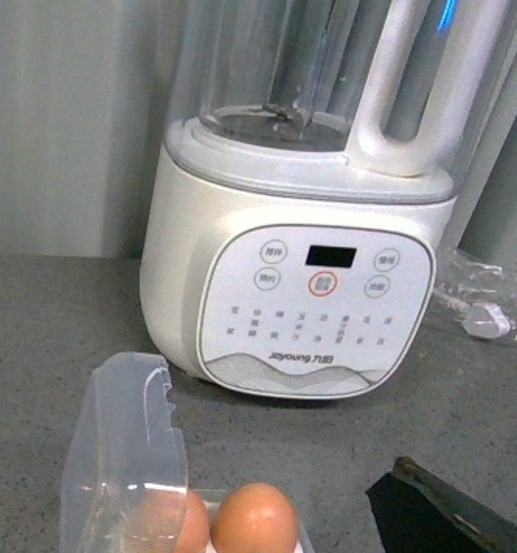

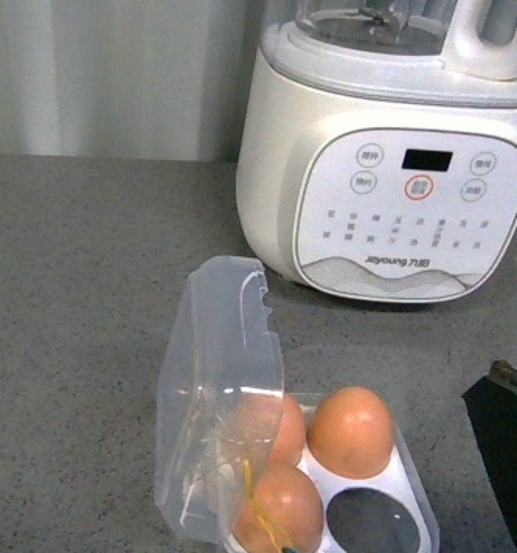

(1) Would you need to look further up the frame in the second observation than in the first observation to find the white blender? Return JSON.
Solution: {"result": "yes"}
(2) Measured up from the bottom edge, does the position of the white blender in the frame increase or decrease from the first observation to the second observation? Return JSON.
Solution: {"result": "increase"}
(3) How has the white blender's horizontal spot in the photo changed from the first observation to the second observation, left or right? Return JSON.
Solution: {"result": "right"}
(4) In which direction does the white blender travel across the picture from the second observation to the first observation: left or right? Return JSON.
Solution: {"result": "left"}
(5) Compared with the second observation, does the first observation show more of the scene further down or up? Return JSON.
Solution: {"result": "up"}
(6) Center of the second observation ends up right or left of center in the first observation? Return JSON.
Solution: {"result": "left"}
